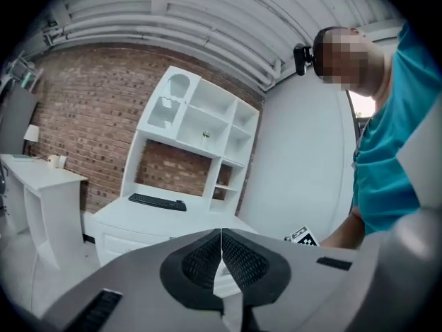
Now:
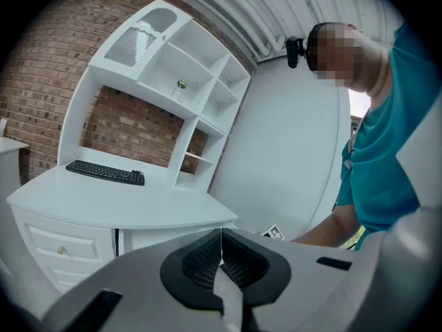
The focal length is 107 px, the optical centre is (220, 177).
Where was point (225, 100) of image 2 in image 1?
[241, 138]
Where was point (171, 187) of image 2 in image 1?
[206, 212]
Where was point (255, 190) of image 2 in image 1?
[277, 210]
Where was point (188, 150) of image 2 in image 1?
[217, 182]
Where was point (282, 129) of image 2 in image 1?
[294, 152]
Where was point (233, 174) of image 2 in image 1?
[257, 198]
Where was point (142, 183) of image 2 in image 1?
[185, 209]
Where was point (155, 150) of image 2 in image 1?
[192, 183]
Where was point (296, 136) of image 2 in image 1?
[307, 156]
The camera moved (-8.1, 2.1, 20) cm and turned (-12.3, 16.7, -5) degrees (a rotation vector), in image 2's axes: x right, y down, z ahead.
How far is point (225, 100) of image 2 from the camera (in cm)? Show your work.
In image 1: (241, 138)
Lens distortion: too large to triangulate
Depth by eye ≈ 85.0 cm
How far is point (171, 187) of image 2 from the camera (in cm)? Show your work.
In image 1: (206, 212)
Lens distortion: small
Without the rotation = (206, 212) rotated by (12.3, -16.7, 5) degrees = (171, 187)
Disparity in x = 171 − 171 = 0 px, too small to triangulate
Depth by eye ≈ 66.6 cm
